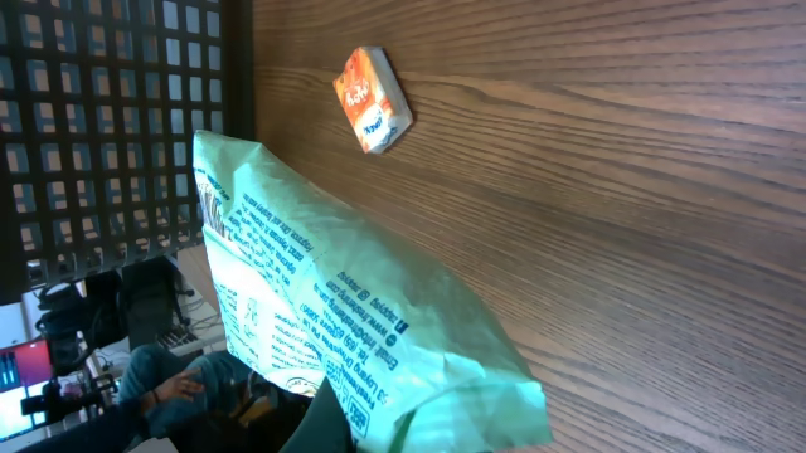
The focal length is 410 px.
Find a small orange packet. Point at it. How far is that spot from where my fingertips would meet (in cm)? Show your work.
Where the fingertips would meet: at (398, 374), depth ≈ 9.5 cm
Small orange packet: at (372, 97), depth ≈ 32.5 cm
Ahead = object depth - fingertip depth = 32.5 - 9.5 = 23.0 cm
Right of the fingertips ≈ -2.2 cm
Down from the fingertips ≈ -13.6 cm
Distance = sqrt(ahead^2 + right^2 + down^2) = sqrt(23.0^2 + (-2.2)^2 + (-13.6)^2) = 26.8 cm
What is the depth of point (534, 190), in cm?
26.8
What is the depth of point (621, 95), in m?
0.224
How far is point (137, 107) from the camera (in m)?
0.421
